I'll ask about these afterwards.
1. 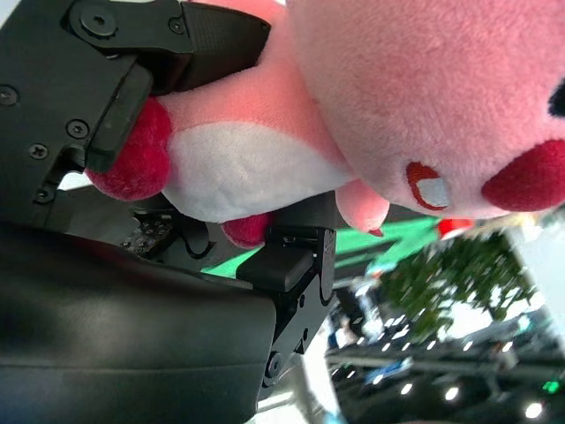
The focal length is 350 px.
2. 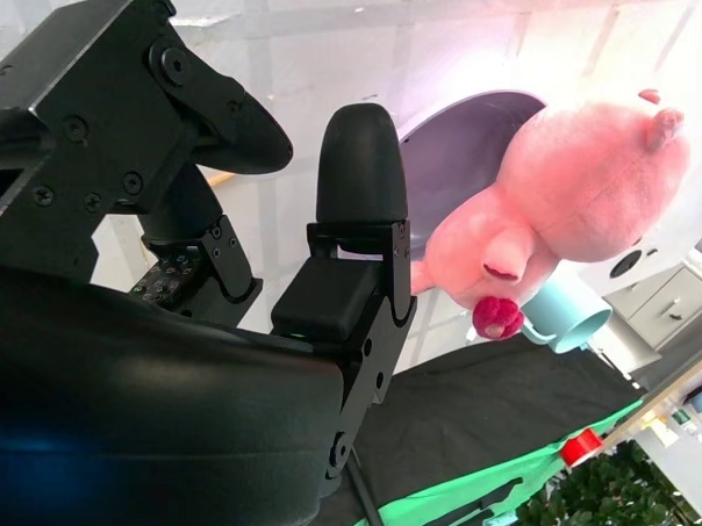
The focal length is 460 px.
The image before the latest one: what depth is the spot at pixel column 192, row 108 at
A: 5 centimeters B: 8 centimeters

B: 8 centimeters

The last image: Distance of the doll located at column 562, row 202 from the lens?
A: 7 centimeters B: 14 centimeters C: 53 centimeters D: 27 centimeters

D: 27 centimeters

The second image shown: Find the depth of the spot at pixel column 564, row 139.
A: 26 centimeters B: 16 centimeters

A: 26 centimeters

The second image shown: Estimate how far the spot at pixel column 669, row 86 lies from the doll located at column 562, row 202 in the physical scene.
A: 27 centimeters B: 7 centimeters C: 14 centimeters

A: 27 centimeters

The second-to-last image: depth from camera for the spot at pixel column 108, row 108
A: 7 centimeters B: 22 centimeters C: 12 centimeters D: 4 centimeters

A: 7 centimeters

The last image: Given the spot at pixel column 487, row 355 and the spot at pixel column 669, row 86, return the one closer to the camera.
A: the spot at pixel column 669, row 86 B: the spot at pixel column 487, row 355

A: the spot at pixel column 669, row 86

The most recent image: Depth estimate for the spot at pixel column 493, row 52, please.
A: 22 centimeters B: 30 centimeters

B: 30 centimeters

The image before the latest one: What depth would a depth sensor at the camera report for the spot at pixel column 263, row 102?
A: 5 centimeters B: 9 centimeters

B: 9 centimeters

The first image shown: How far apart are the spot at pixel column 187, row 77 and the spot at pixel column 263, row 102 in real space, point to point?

2 centimeters

